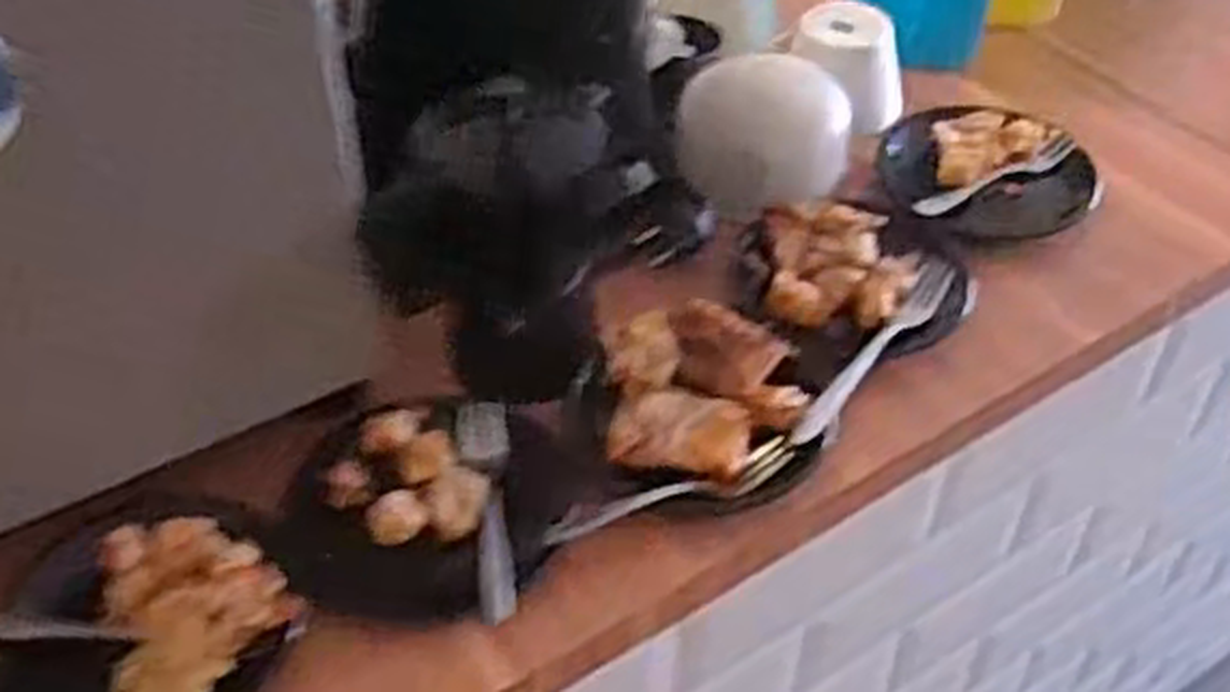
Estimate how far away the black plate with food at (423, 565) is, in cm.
66.6
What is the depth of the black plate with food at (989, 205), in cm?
85.0
